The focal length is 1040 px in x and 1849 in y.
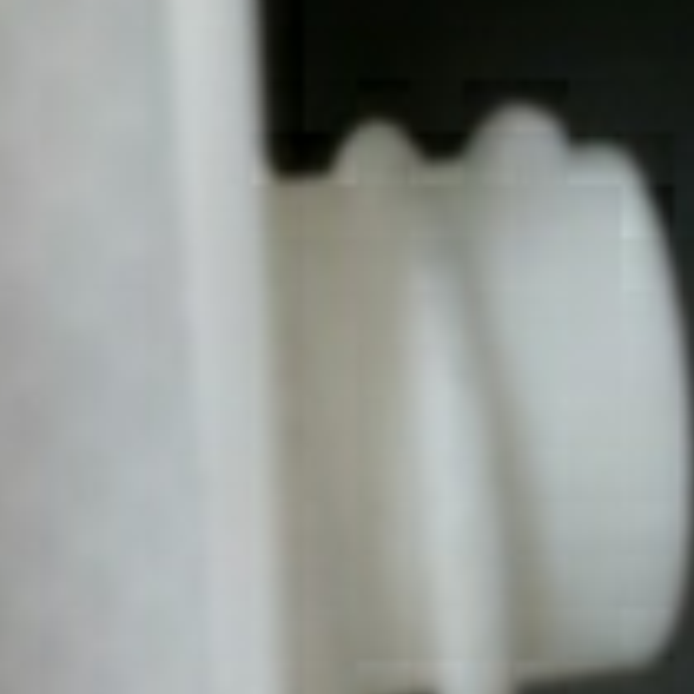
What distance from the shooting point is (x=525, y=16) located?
3.96 inches

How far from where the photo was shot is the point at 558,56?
0.102 metres

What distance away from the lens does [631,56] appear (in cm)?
10.2

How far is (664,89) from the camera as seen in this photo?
4.06 inches

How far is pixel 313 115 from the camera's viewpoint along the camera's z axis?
0.100 metres

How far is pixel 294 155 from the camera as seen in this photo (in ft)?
0.330
